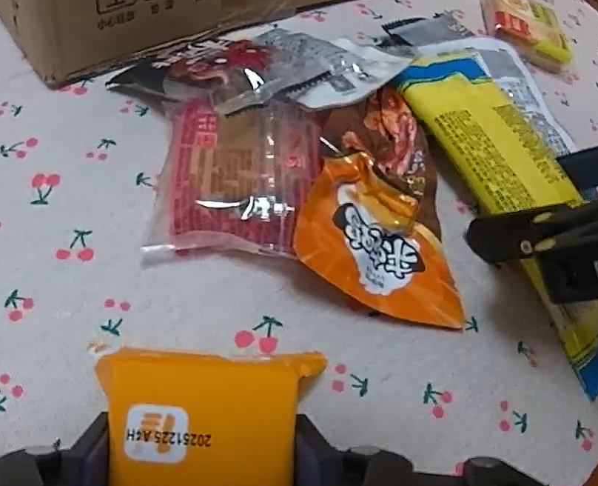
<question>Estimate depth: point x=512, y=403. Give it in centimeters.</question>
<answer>18.9</answer>
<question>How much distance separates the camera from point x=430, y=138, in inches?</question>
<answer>10.4</answer>
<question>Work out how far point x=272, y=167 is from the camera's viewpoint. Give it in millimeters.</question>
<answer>202</answer>
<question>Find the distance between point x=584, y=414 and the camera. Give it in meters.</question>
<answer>0.192</answer>
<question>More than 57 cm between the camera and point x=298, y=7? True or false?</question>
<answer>false</answer>
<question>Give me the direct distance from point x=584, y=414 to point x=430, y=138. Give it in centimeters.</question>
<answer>14.5</answer>
